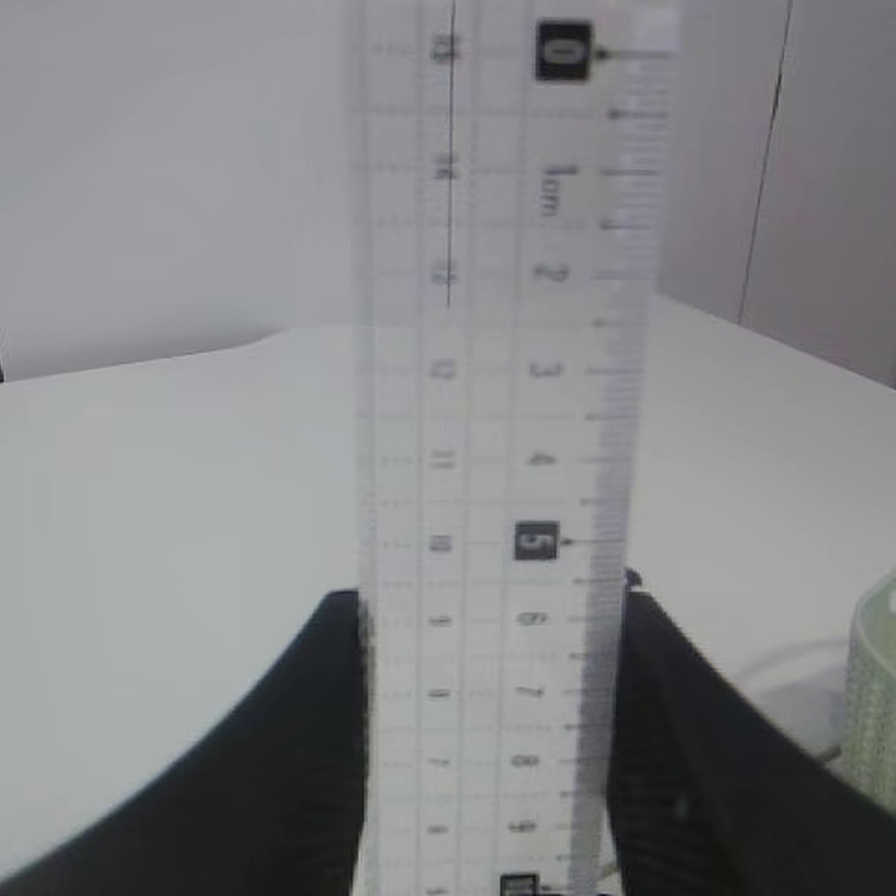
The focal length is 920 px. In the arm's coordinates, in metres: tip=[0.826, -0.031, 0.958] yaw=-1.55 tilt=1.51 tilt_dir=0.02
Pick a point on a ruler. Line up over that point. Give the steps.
Ruler: at (510, 122)
Going straight down, the gripper lands at: (489, 658)
Error right in the picture ~ -0.002 m
Error up in the picture ~ -0.002 m
Picture right, in the arm's axes = (cos(yaw), sin(yaw)) = (cos(-1.55), sin(-1.55)) = (0.021, -1.000)
Picture up, in the arm's axes = (-sin(yaw), cos(yaw)) = (1.000, 0.021)
Move = error right * picture right + error up * picture up = -0.002 * (0.021, -1.000) + (-0.002) * (1.000, 0.021) = (-0.002, 0.002) m
Goal = tip + move = (0.826, -0.031) + (-0.002, 0.002) = (0.824, -0.029) m
Length of the move = sqrt((-0.002)**2 + 0.002**2) = 0.003 m
Already lined up (within 0.02 m)? 0.003 < 0.02, so yes
